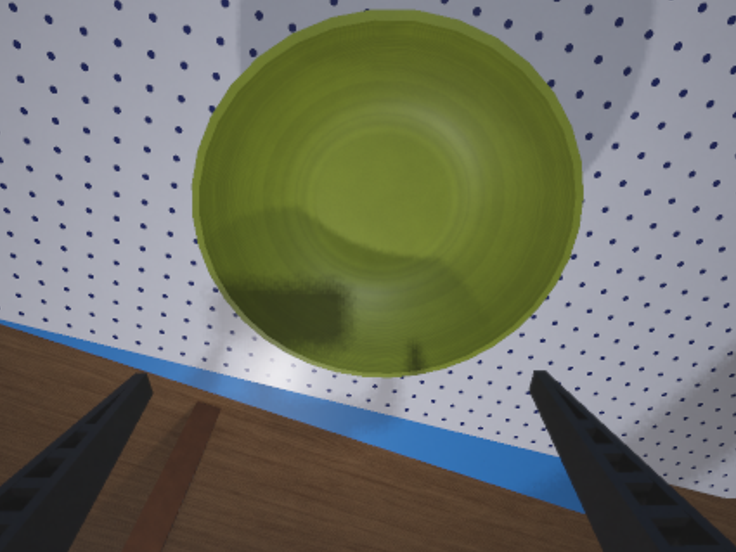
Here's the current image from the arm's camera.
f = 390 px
Input: Which one is farther, camera-wise: point (660, 423) or point (684, 116)?
Output: point (660, 423)
Input: Which one is farther, camera-wise: point (245, 397) or the bowl at pixel (387, 192)?
Output: point (245, 397)
Input: Which one is farther, camera-wise: point (205, 519) or point (348, 147)?
Output: point (205, 519)
Input: Which one is farther, camera-wise: point (191, 102) or point (371, 528)?
Output: point (371, 528)
